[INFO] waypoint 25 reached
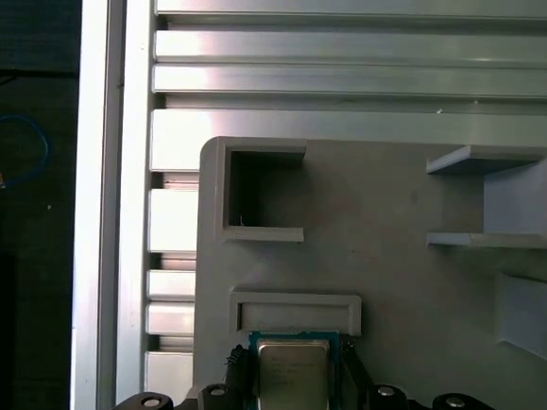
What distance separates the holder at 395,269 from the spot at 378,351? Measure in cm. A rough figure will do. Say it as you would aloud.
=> Four centimetres.
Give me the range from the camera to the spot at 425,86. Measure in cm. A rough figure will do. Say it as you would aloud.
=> Nineteen centimetres.
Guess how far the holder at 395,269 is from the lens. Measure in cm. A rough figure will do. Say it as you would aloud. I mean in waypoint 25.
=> Seventeen centimetres.
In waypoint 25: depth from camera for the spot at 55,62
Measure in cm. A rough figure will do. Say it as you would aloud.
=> One hundred six centimetres.
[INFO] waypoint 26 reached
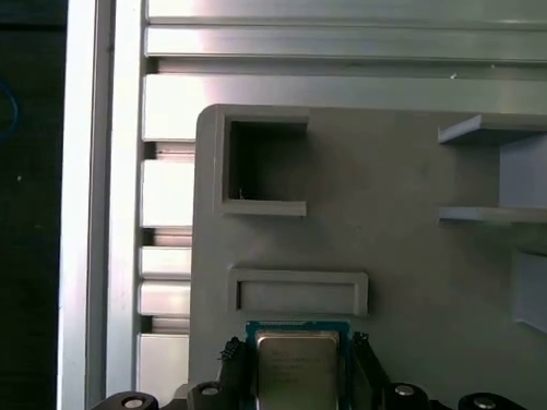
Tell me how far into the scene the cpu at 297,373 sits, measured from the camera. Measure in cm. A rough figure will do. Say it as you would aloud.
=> Fifteen centimetres.
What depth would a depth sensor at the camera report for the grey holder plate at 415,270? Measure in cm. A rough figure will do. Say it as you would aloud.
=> Nineteen centimetres.
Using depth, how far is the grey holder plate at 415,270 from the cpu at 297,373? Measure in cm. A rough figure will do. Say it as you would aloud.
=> Seven centimetres.
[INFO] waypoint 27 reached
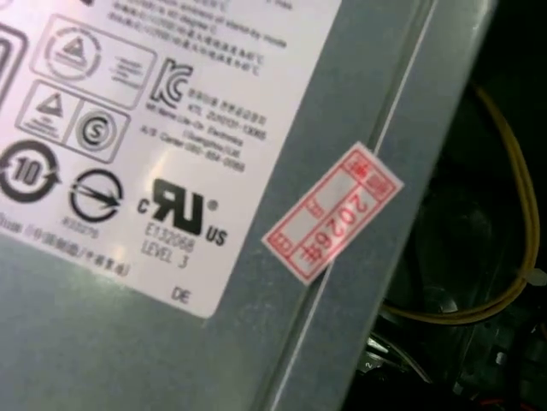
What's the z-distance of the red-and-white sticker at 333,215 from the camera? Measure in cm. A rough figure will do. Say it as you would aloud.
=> Four centimetres.
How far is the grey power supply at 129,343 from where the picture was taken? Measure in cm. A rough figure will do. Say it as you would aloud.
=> Four centimetres.
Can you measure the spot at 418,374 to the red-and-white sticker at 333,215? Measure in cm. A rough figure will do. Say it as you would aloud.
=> Seventeen centimetres.
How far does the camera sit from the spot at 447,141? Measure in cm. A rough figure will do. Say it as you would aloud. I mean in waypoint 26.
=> Eighteen centimetres.
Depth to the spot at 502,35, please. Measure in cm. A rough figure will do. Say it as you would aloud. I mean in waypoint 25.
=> Nineteen centimetres.
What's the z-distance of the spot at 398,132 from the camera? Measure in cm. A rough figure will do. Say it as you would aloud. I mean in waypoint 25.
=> Eighteen centimetres.
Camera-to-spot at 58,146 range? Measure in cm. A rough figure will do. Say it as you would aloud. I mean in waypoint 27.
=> Four centimetres.
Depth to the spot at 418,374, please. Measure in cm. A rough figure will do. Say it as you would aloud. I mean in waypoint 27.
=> Sixteen centimetres.
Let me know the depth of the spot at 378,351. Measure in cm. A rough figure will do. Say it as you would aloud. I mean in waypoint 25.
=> Seventeen centimetres.
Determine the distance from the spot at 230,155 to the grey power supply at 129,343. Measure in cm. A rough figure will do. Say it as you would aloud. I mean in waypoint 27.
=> Two centimetres.
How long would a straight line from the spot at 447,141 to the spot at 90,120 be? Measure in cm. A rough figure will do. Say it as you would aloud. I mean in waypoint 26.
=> Sixteen centimetres.
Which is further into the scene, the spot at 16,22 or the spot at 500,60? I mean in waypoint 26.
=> The spot at 16,22.
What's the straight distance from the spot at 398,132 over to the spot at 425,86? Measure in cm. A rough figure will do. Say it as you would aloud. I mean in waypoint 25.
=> Three centimetres.
